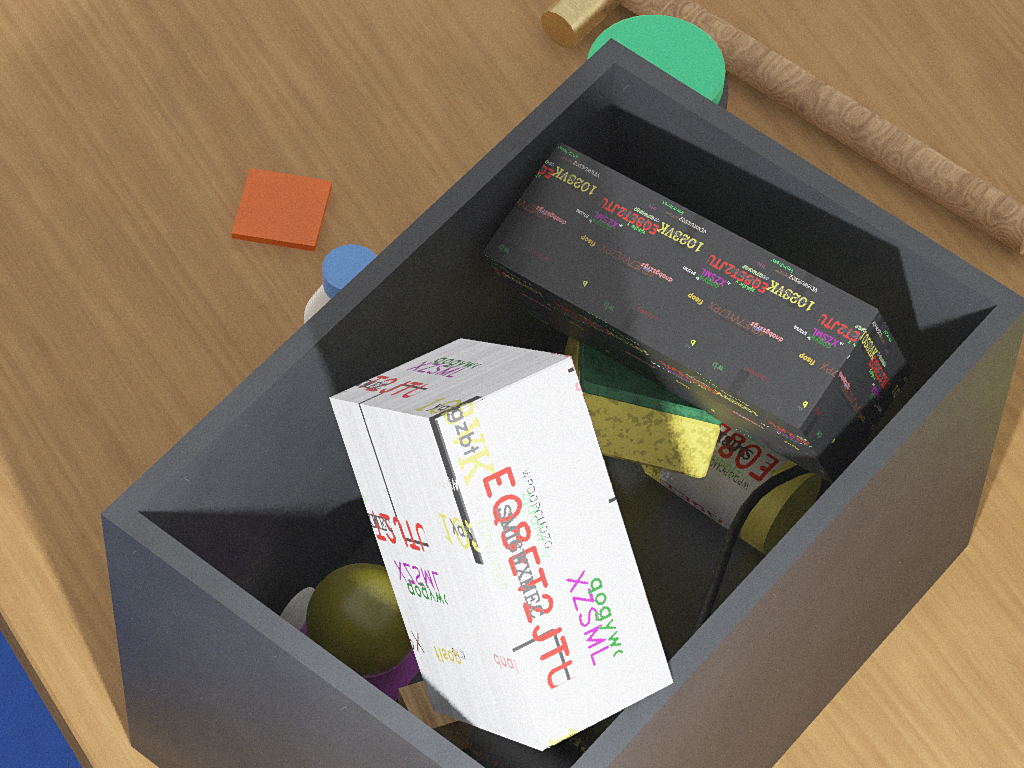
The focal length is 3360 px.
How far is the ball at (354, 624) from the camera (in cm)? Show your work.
Real span ≈ 5.4 cm
Endpoints: (336, 570), (371, 676)
Span in the image = √((371 - 336)² + (676 - 570)²) = 112 px
Distance = focal length × real span / span in the image = 3360 × 5.4 / 112 = 162.0 cm
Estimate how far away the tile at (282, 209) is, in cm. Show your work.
Real span ≈ 4.8 cm
Endpoints: (240, 203), (323, 216)
Span in the image = √((323 - 240)² + (216 - 203)²) = 84 px
Distance = focal length × real span / span in the image = 3360 × 4.8 / 84 = 192.0 cm
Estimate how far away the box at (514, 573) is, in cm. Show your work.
Real span ≈ 19.0 cm
Endpoints: (440, 347), (569, 736)
Span in the image = √((569 - 440)² + (736 - 347)²) = 410 px
Distance = focal length × real span / span in the image = 3360 × 19.0 / 410 = 155.7 cm
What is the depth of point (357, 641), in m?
1.636
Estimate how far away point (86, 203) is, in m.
1.927
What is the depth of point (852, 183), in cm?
195.1
